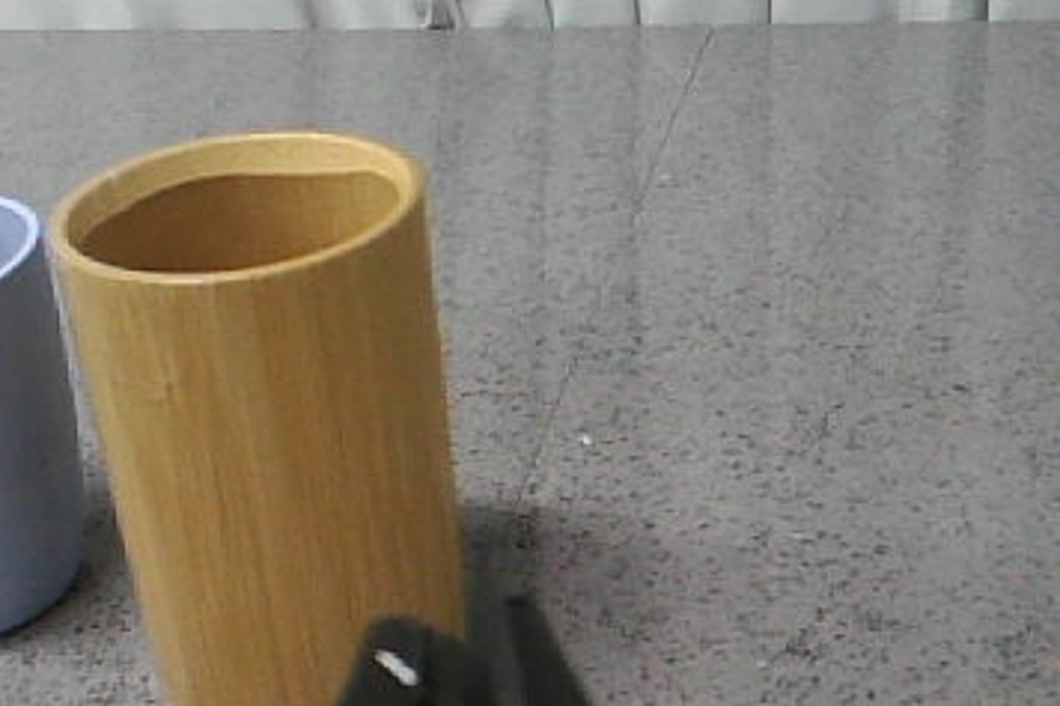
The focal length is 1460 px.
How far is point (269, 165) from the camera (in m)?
0.354
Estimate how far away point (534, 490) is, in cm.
43.6
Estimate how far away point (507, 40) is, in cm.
80.6
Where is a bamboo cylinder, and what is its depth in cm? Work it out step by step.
Location: (317, 341)
Opposite edges: (114, 484), (444, 408)
Span in the image = √((444 - 114)² + (484 - 408)²) = 339 px
Physical span ≈ 7.6 cm
Distance = focal length · physical span / span in the image = 1460 · 7.6 / 339 = 32.7 cm
